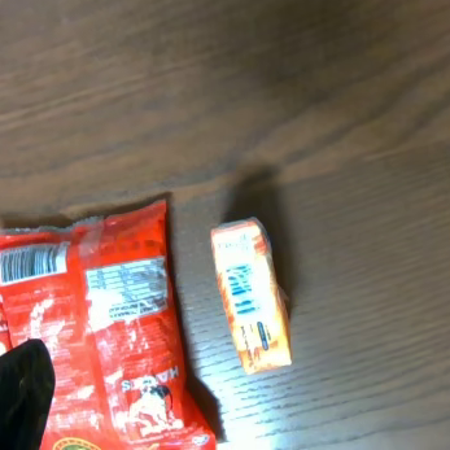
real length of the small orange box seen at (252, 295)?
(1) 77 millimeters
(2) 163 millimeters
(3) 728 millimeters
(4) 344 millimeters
(1)
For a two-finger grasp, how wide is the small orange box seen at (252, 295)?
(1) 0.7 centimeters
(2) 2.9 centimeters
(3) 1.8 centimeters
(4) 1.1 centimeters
(2)
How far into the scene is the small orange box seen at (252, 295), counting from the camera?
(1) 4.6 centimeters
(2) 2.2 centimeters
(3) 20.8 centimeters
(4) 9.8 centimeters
(3)
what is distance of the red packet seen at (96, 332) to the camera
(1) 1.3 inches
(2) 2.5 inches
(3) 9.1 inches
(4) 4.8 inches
(3)
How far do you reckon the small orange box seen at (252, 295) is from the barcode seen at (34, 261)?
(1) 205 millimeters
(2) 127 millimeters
(2)
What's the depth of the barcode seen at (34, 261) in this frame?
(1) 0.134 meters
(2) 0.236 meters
(2)
